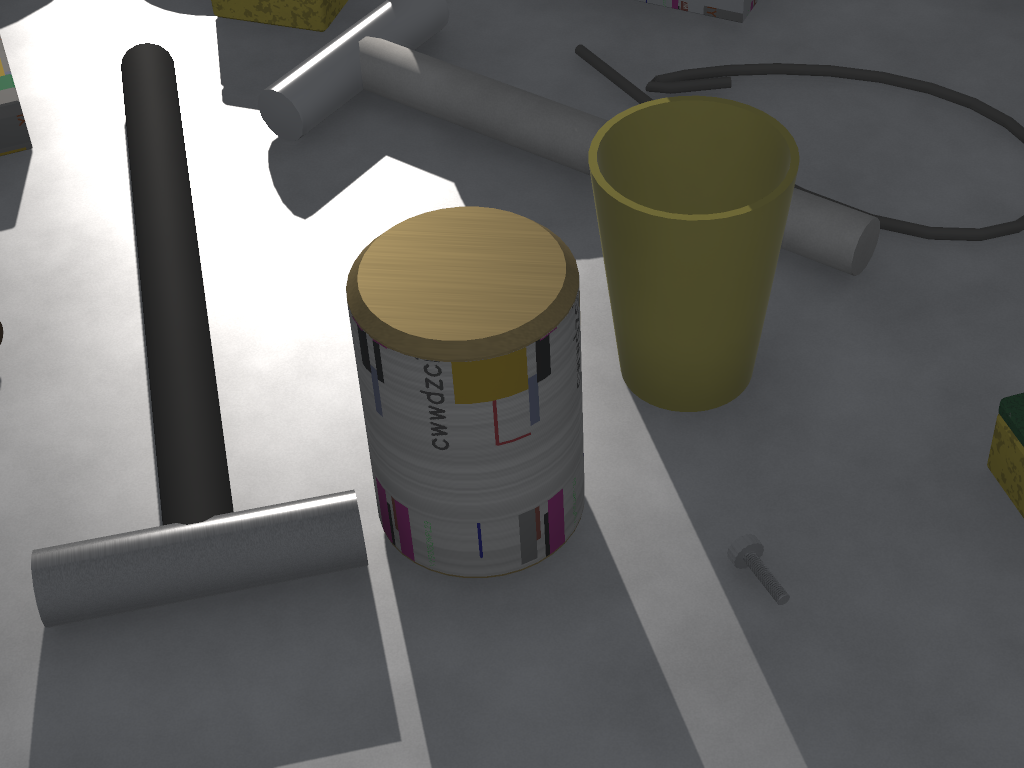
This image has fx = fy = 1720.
(1) Depth reading at the hammer at x=184, y=418? Tell me briefly.
Solution: 621 mm or so.
(2) How far back from the lens is the cup at x=691, y=263? Tell me briefly.
Solution: Around 586 mm.
(3) Is the distance from the camera to pixel x=333, y=81 smaller than the distance from the camera to the can at x=471, y=388? True or false?
Solution: false
(4) Need depth of pixel x=904, y=425 from the camera. Tell me briefly.
Solution: Somewhere near 637 mm.
(5) Looking at this photo, what's the depth of pixel x=246, y=563? Answer in a sentence.
Solution: Its depth is about 577 mm.
(6) Depth of pixel x=389, y=246 from the viewer? Answer in a sentence.
Solution: That's 552 mm.
(7) How far back from the lens is pixel x=398, y=596? Tell me briefly.
Solution: About 589 mm from the camera.
